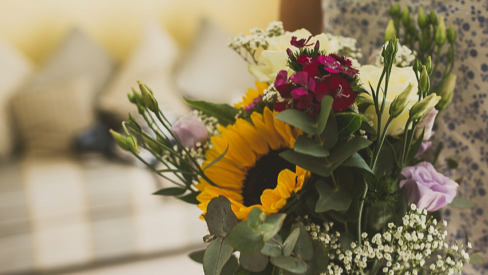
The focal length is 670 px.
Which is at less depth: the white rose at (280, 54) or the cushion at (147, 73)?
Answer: The white rose.
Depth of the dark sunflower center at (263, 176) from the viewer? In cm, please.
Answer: 61.8 centimetres.
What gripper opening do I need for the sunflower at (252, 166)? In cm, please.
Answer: 11.0 centimetres.
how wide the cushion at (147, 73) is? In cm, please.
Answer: 41.9 centimetres.
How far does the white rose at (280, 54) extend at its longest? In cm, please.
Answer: 7.8 centimetres.
